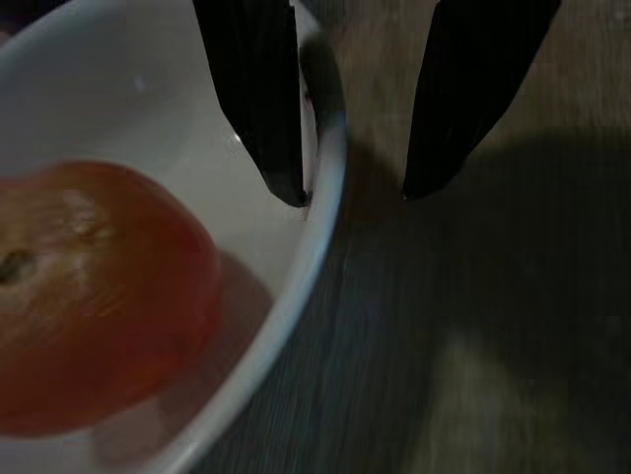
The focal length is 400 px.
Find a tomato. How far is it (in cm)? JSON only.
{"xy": [94, 297], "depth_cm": 7.6}
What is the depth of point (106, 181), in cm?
8.9
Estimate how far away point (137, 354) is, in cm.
8.5
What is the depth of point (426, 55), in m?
0.07
